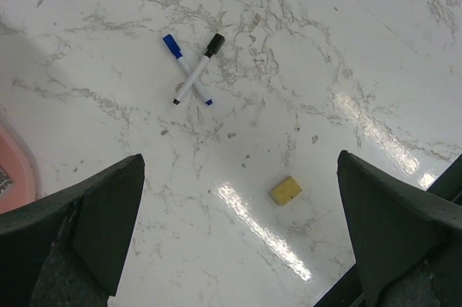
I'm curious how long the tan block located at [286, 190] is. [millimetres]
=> about 38 millimetres
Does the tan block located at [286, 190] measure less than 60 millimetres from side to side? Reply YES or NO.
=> YES
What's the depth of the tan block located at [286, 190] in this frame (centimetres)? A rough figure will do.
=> about 41 centimetres
